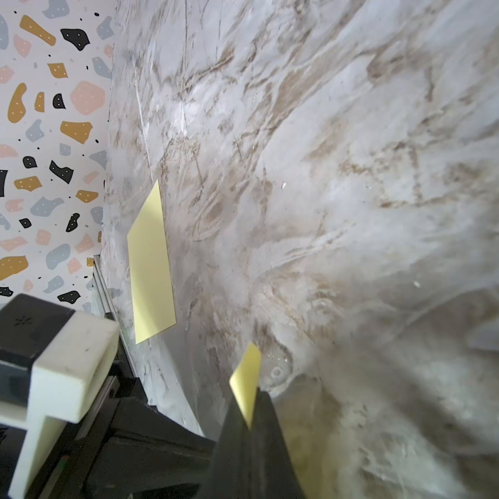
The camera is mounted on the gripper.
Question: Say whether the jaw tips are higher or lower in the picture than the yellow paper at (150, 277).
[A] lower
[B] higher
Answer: [A]

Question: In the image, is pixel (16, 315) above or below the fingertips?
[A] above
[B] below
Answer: [A]

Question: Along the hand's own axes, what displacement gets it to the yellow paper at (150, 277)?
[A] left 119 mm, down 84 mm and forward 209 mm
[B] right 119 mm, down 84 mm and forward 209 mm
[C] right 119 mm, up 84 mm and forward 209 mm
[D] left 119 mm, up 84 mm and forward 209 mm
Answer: [A]

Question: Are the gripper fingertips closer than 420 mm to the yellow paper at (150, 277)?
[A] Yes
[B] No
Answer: [A]

